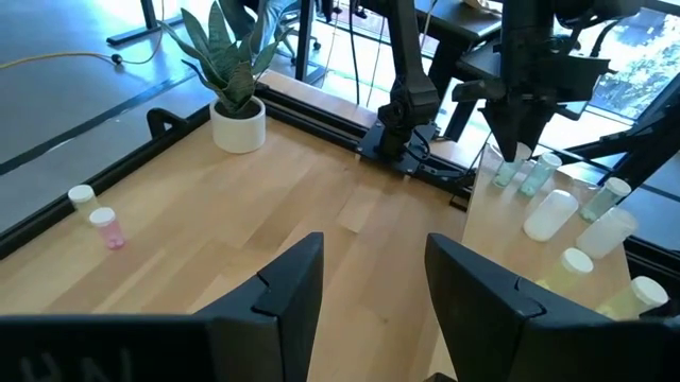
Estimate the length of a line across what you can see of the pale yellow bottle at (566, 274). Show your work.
Real size ≈ 2.5 cm
Edge pixels: (556, 264), (575, 283)
Size in the image = √((575 − 556)² + (283 − 264)²) = 27 px
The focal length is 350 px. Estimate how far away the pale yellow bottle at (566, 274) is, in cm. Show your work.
Distance = focal length × real size / size in the image = 350 × 2.5 / 27 = 32.4 cm
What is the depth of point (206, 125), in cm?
69.9
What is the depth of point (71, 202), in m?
0.499
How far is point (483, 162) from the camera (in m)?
0.515
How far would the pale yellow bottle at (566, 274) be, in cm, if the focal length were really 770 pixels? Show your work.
Distance = focal length × real size / size in the image = 770 × 2.5 / 27 = 71.3 cm
